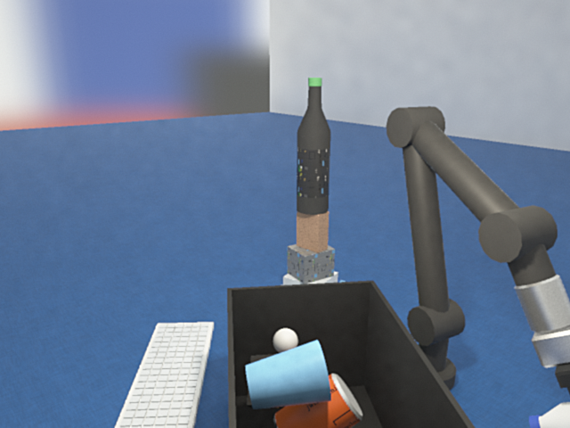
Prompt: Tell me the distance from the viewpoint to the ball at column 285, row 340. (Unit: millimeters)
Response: 740 mm.

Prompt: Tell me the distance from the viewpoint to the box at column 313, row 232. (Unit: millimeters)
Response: 1104 mm.

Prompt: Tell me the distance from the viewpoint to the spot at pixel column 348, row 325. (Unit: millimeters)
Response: 853 mm.

